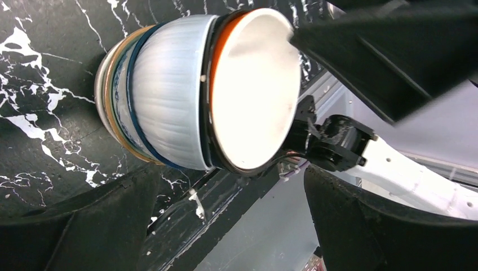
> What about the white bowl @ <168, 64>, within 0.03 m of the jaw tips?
nope
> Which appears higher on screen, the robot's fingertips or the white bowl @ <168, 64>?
the white bowl @ <168, 64>
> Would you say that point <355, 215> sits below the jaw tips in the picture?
yep
